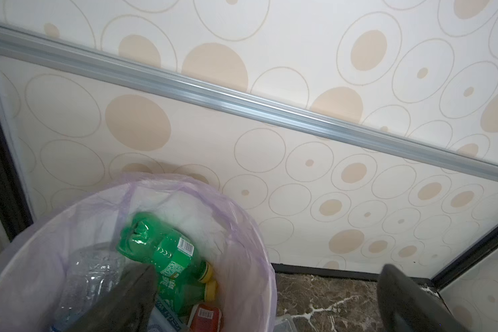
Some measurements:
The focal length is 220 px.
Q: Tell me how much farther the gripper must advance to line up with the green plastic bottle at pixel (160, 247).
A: 17.9 centimeters
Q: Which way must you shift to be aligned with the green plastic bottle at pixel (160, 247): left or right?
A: Left
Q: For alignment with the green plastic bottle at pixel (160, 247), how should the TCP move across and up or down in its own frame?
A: Left: 15.6 centimeters, down: 18.4 centimeters
